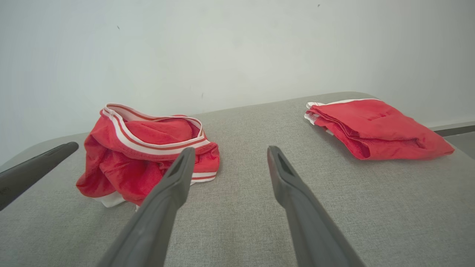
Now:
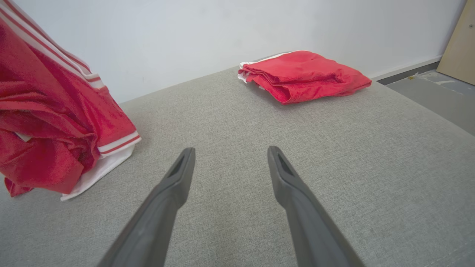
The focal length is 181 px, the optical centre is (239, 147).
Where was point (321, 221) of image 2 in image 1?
on the gripper
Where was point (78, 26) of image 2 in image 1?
[160, 43]
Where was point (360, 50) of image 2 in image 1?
[426, 97]
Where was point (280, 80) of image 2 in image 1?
[360, 136]
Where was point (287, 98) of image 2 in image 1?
[364, 155]
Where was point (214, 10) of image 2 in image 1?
[283, 43]
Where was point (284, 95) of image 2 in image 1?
[359, 150]
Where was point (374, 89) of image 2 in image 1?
[455, 158]
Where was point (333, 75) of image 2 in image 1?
[415, 139]
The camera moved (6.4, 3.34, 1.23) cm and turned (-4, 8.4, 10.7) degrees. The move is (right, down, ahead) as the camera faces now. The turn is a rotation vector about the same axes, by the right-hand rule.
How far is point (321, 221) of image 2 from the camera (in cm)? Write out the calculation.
Match in image 1: it moves with the camera, so can't triangulate
Estimated depth ≈ 6.3 cm
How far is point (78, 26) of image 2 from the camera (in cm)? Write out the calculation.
Match in image 1: (160, 43)
Lens distortion: too large to triangulate
Estimated depth ≈ 45.8 cm
